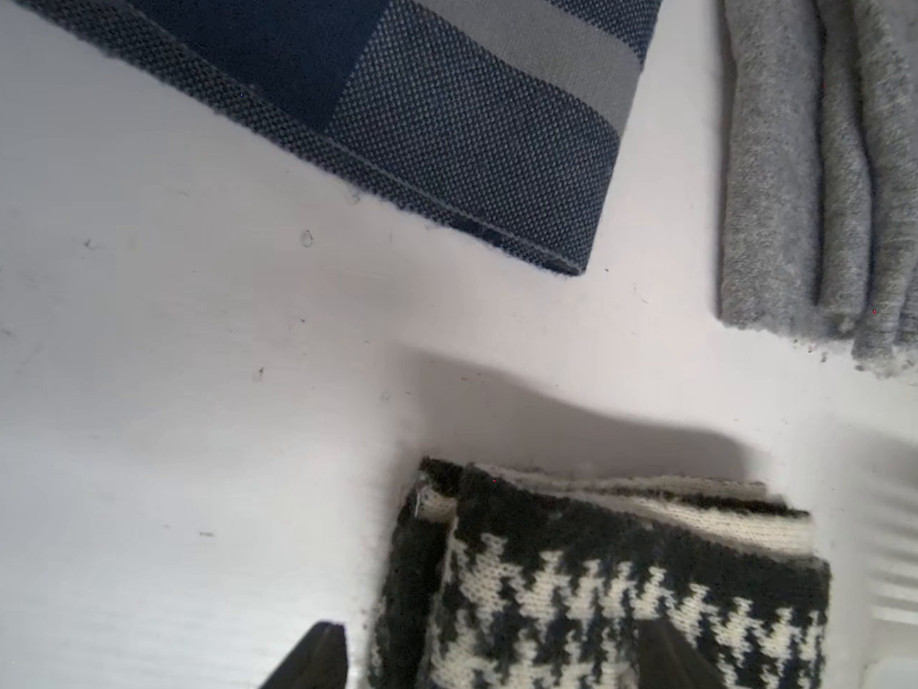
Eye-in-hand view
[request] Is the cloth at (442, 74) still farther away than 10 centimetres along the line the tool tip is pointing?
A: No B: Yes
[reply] B
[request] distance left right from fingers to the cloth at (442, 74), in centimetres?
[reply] left by 1.9 centimetres
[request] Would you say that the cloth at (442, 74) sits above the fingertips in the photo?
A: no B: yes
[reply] B
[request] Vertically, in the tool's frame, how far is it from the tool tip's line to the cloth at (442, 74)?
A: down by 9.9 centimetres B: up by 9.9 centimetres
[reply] B
